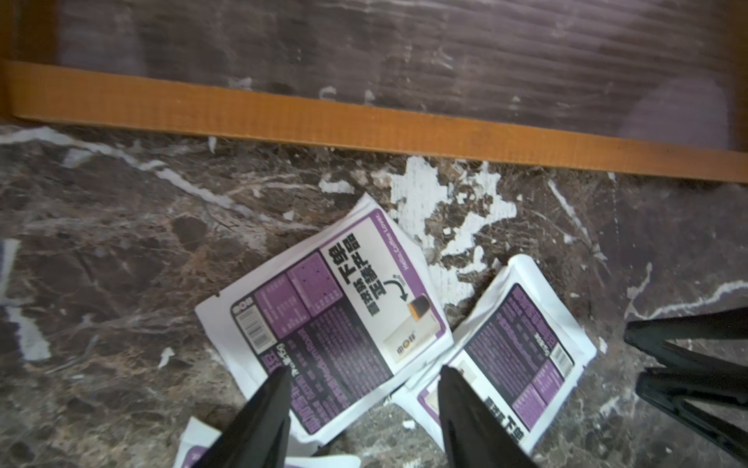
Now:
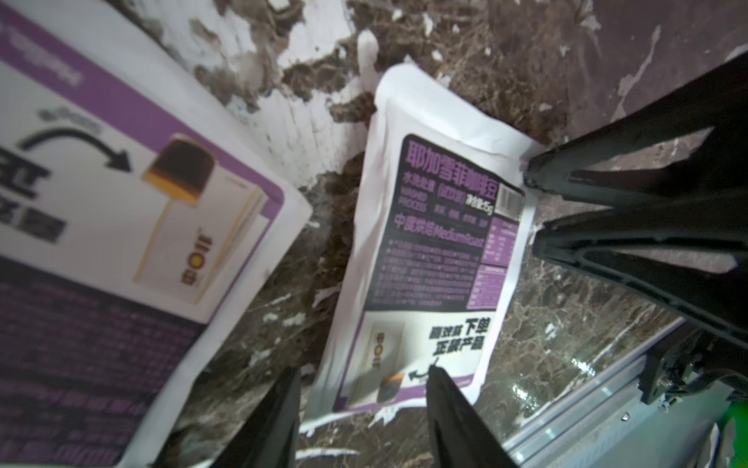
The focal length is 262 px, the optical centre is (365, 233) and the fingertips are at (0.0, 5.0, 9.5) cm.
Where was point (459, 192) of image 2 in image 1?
[532, 327]
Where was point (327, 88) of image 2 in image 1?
[458, 266]
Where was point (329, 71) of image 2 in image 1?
[460, 259]
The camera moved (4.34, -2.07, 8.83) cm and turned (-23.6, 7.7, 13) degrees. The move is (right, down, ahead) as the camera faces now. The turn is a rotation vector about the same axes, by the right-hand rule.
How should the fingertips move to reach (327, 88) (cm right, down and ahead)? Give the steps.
Match in image 1: (458, 266)
Lens distortion: small
Without the rotation = (458, 266) rotated by (23.6, -7.7, -13) degrees = (416, 139)
Parallax in x = 416 − 327 = 89 px
Pixels from centre = 416 − 365 = 51 px
Depth = (focal length × move right − pixels from centre × move ahead) / parallax = (262 × 4.34 − 51 × 8.83) / 89 = (1137.08 − 450.33) / 89 = 686.75 / 89 = 7.7 cm
Right of the camera ≈ -1.1 cm
Down from the camera ≈ -4.0 cm
From the fingertips = (right, down, depth) − fingertips = (-1.1, -4.0, 7.7) − (0.0, 5.0, 9.5) = (-1.1, -9.0, -1.8) cm
If I closed now, would that point be between the fingertips? no
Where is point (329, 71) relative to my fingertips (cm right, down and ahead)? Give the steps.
Match in image 1: (460, 259)
Lens distortion: small
Without the rotation = (460, 259) rotated by (23.6, -7.7, -13) degrees = (417, 131)
Parallax in x = 417 − 329 = 88 px
Pixels from centre = 417 − 365 = 52 px
Depth = (focal length × move right − pixels from centre × move ahead) / parallax = (262 × 4.34 − 52 × 8.83) / 88 = (1137.08 − 459.16) / 88 = 677.92 / 88 = 7.7 cm
Right of the camera ≈ -1.1 cm
Down from the camera ≈ -4.5 cm
From the fingertips = (right, down, depth) − fingertips = (-1.1, -4.5, 7.7) − (0.0, 5.0, 9.5) = (-1.1, -9.5, -1.8) cm
If I closed now, would that point be between the fingertips? no
